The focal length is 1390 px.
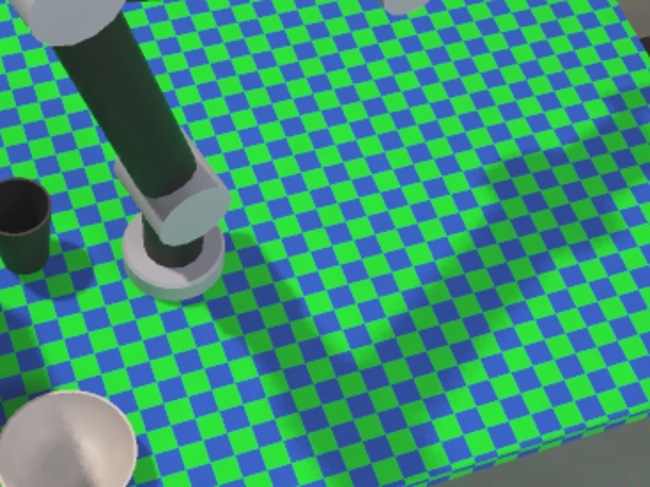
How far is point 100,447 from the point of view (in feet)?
4.884

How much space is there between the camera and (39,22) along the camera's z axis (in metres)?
1.101

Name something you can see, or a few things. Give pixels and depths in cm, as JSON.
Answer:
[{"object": "bowl", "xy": [66, 454], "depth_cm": 148.3}]

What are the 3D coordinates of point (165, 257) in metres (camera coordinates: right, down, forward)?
(-0.179, 0.016, 1.563)

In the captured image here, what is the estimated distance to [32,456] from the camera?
147.5 cm

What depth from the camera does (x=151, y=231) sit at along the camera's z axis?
1.531 metres

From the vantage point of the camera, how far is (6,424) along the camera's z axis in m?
1.451

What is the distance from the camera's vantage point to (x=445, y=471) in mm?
1513

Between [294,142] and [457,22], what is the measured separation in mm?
301

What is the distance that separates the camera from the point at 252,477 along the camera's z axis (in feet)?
4.889

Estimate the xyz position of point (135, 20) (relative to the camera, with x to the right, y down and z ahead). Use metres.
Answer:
(-0.245, -0.288, 1.815)

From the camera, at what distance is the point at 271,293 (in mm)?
1614
